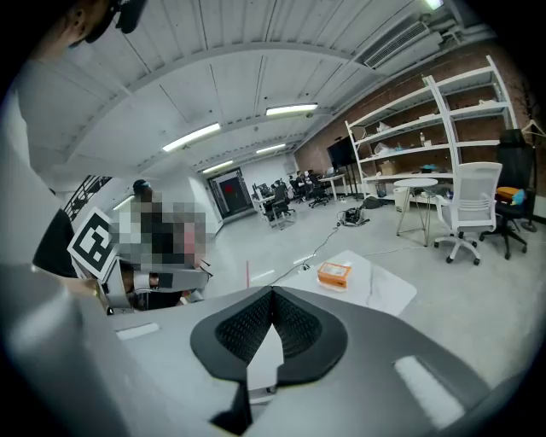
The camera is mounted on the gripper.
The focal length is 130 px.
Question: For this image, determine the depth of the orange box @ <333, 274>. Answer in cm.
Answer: 55.7 cm

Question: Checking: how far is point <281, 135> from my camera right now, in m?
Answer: 4.454 m

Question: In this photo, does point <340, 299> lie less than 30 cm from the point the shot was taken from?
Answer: no

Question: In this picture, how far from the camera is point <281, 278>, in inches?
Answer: 54.7 in

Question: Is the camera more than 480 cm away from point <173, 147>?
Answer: no

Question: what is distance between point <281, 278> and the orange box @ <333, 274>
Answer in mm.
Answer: 941 mm

